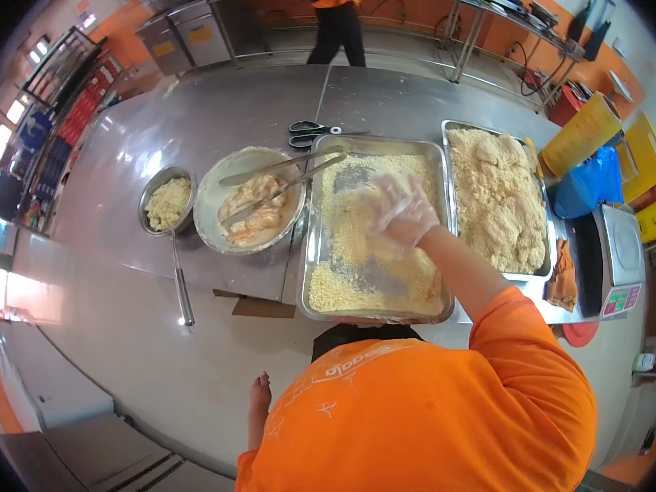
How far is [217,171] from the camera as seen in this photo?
0.492 meters

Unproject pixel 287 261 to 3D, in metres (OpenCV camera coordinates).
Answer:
(-0.080, 0.031, 0.491)

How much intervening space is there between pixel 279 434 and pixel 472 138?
64.6 cm

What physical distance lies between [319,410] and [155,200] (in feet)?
1.866

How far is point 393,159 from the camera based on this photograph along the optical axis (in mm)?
533

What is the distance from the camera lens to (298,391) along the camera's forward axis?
23.9 centimetres

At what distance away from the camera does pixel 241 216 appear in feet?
1.549

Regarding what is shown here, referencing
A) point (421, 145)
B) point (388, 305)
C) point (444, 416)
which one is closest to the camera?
point (444, 416)

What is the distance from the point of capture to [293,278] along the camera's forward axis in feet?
1.612

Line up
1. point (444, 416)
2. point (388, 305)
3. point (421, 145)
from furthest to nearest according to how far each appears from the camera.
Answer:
point (421, 145)
point (388, 305)
point (444, 416)

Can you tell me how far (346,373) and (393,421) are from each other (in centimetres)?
8.5

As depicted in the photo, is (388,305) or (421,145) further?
(421,145)

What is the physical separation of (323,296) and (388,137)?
371 millimetres

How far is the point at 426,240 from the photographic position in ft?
1.280

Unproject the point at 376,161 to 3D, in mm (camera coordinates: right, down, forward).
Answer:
(108, -188, 534)

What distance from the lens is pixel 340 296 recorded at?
0.459 metres

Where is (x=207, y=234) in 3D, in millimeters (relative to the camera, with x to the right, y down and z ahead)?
(-238, -23, 453)

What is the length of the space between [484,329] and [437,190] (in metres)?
0.319

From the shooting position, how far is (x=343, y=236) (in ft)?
1.592

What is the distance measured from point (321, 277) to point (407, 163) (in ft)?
1.045

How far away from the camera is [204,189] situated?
0.476 meters
